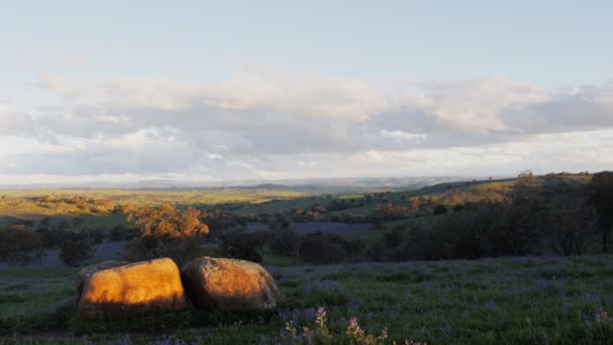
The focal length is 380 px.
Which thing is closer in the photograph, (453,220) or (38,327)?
(38,327)

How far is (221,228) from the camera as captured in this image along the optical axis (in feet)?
253

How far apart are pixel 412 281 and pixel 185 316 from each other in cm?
903

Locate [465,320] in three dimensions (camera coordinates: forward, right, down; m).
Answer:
(7.15, 3.01, 2.80)

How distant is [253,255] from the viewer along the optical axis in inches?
2512

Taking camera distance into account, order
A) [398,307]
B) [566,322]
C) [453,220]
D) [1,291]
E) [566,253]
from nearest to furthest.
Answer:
[566,322] < [398,307] < [1,291] < [566,253] < [453,220]

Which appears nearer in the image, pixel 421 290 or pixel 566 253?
pixel 421 290

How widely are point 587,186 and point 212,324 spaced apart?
4387cm

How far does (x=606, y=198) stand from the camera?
35781 millimetres

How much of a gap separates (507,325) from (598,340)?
1683 millimetres

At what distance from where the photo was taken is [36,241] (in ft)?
239

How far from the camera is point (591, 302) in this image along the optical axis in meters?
7.57

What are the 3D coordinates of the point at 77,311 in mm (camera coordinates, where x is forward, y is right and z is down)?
(9703, -5907, 3570)

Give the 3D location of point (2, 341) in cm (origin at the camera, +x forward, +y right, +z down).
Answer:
(789, -636, 354)

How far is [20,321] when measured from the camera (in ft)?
32.6

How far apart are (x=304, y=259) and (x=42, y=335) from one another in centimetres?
6603

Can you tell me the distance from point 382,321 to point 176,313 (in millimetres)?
5129

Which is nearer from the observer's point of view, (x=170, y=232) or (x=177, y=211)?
(x=170, y=232)

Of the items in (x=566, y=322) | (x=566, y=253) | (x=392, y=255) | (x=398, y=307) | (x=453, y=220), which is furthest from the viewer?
(x=392, y=255)

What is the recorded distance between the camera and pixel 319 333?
17.5 feet

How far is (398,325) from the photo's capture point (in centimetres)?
706

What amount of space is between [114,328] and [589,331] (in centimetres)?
908

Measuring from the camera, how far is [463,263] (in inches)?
756
